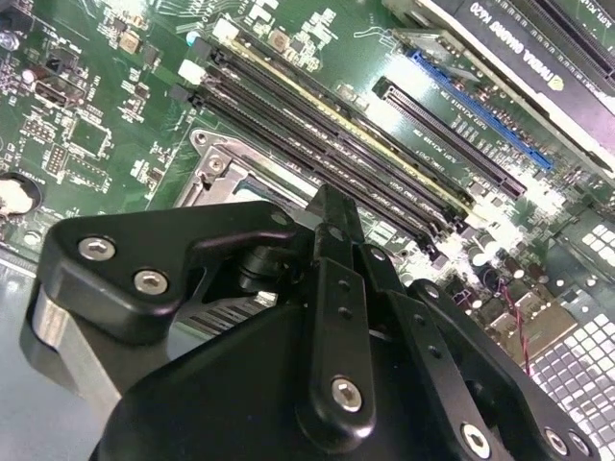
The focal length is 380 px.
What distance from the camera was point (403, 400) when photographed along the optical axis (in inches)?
2.98

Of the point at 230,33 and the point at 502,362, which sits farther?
the point at 230,33

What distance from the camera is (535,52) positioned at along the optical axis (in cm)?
10.4

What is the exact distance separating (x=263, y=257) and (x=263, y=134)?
0.09 m

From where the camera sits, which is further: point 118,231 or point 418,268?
point 418,268

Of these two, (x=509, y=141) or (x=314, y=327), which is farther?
(x=509, y=141)

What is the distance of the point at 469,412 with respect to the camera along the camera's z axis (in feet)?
0.23

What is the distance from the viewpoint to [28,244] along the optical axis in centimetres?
21.5

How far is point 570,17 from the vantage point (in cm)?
15.9

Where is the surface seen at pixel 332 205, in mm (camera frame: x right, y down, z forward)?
(10, -9, 142)

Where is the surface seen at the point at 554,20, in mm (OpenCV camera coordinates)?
(104, -87, 158)

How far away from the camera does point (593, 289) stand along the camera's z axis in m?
0.20

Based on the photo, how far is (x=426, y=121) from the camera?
173 millimetres

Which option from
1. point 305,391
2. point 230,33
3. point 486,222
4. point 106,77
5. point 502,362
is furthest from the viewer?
point 486,222

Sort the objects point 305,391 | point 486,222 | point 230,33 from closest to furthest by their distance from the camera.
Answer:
point 305,391 < point 230,33 < point 486,222

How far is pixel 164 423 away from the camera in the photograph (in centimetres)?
5.3

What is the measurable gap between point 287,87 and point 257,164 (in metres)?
0.04

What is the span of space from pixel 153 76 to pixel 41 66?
0.155ft

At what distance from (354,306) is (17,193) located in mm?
194

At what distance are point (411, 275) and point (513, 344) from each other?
75 mm

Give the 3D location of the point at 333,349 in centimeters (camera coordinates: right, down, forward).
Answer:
(0.5, 2.3, 7.1)

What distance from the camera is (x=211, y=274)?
3.81 inches
